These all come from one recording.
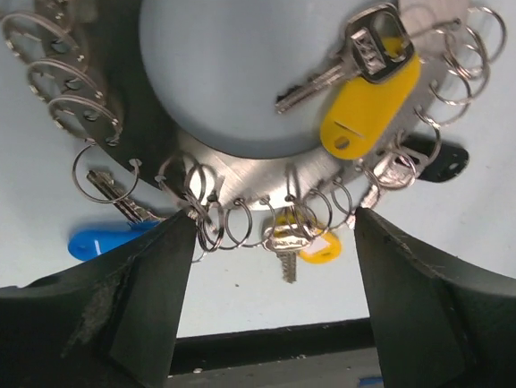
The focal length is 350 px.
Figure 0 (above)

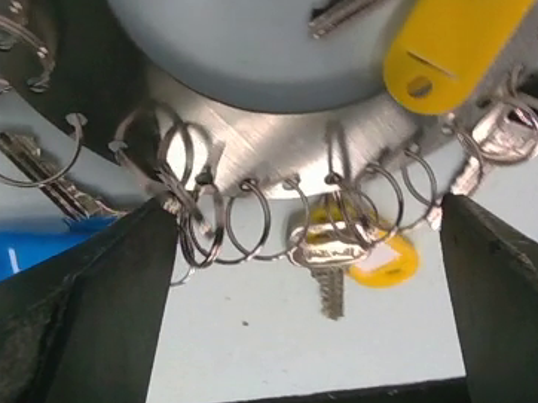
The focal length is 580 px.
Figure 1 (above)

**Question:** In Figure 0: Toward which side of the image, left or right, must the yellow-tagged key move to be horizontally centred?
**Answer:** left

